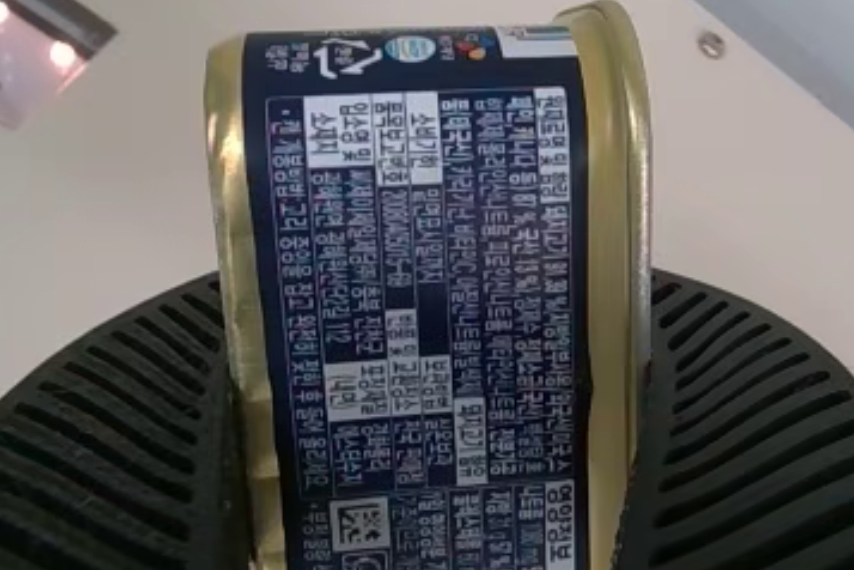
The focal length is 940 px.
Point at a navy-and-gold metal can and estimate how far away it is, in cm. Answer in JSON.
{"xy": [424, 506], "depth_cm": 10.5}
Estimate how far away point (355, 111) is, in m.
0.10
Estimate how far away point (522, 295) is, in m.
0.10
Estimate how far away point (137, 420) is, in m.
0.09
